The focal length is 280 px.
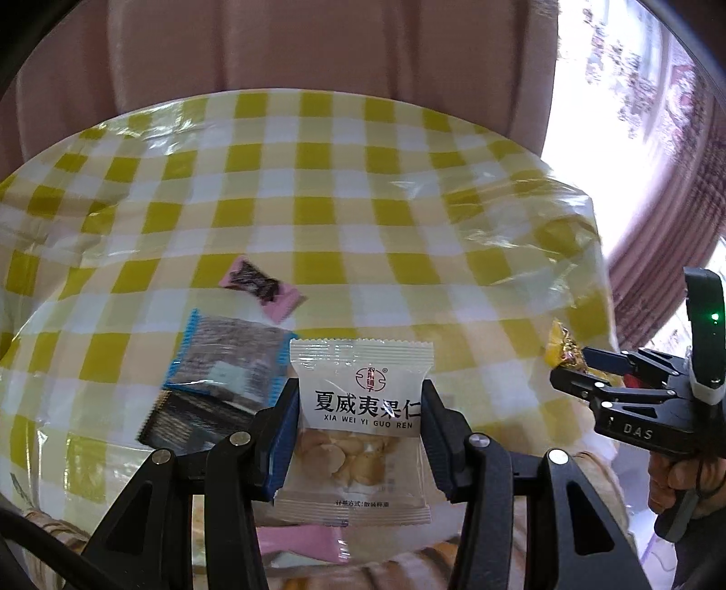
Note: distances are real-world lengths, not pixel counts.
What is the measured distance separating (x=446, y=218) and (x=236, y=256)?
0.293 m

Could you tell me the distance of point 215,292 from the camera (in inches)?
10.12

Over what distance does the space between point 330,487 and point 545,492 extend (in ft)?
0.238

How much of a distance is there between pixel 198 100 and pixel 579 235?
628mm

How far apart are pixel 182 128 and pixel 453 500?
56.4cm

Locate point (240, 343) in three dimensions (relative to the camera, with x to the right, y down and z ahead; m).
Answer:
(-0.093, 0.025, 0.206)

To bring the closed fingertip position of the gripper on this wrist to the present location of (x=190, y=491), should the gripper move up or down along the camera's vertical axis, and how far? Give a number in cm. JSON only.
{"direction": "down", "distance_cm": 1.9}

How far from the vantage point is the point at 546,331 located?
28.4 centimetres

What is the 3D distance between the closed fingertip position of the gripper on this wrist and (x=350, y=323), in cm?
13.2

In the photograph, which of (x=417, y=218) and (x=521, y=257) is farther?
(x=417, y=218)

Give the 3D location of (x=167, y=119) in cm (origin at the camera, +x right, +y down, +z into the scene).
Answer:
(-33.9, -34.2, 32.0)

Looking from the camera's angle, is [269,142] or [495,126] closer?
[269,142]

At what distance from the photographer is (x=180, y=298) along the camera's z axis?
24.4 centimetres

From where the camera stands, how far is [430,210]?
0.391 meters

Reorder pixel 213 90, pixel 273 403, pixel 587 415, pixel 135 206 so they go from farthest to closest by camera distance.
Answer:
1. pixel 213 90
2. pixel 135 206
3. pixel 587 415
4. pixel 273 403

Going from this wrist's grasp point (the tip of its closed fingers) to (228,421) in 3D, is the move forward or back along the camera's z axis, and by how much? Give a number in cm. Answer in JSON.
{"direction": "forward", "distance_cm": 3.7}

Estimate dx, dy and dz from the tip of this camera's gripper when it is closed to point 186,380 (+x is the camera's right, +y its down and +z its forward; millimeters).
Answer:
(-128, 17, 46)

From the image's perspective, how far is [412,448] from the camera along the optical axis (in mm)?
96

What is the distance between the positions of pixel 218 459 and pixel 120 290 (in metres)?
0.298

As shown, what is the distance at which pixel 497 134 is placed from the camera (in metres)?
0.400

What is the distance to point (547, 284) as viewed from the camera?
295 mm

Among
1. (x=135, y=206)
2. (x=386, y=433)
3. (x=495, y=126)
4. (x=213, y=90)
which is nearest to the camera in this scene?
(x=386, y=433)

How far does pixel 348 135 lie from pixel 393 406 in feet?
1.465

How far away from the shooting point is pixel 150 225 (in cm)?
30.1

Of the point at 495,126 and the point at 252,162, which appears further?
the point at 495,126

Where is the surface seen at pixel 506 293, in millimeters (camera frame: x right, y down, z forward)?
(186, -22, 317)

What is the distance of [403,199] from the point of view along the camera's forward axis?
0.402 metres
